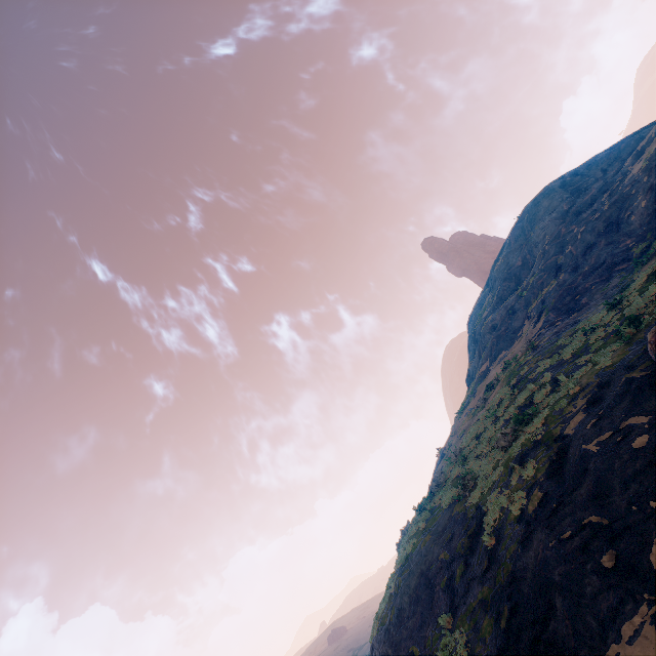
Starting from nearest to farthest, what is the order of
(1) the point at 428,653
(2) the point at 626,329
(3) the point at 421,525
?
(1) the point at 428,653 → (2) the point at 626,329 → (3) the point at 421,525

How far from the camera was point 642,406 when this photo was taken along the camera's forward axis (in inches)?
365

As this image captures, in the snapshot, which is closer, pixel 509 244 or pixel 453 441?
pixel 453 441

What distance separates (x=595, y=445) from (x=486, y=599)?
18.4 ft

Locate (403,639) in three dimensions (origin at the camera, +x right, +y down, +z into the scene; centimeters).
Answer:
(289, 1192, 1257)

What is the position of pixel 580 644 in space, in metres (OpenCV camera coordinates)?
(5.43, 6.80, 7.05)

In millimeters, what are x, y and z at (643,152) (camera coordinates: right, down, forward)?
(28107, -15676, 29250)

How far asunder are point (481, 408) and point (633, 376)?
52.2 ft

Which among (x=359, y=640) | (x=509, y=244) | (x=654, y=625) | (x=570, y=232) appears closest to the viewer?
(x=654, y=625)

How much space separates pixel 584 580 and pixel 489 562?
3.54 m

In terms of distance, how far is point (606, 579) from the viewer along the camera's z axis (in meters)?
7.19

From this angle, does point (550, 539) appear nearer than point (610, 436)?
Yes

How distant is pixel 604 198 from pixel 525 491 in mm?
31622

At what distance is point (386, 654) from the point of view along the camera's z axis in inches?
506

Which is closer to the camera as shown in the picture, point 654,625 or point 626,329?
point 654,625

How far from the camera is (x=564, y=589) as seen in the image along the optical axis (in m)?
7.79

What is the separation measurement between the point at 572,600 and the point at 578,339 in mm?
13032

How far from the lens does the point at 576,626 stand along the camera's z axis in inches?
286

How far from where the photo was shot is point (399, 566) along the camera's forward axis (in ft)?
51.6

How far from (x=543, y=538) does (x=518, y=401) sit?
9418mm

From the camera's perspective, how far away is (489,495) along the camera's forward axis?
12.8 metres

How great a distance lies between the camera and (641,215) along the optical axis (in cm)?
2322

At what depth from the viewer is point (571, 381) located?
13289 mm
